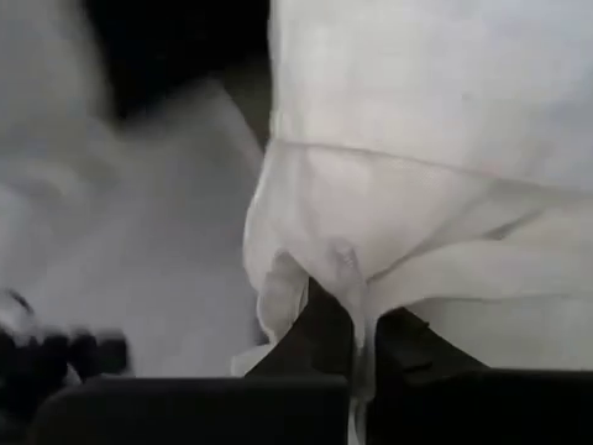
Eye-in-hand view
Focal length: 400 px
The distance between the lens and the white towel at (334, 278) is 0.10 m.
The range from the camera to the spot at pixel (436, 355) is 0.06 m.
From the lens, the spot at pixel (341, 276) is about 0.10 m away.
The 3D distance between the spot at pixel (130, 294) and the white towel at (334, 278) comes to 0.50 m.
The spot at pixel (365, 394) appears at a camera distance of 0.08 m.
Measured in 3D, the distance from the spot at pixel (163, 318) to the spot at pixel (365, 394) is 0.49 m.
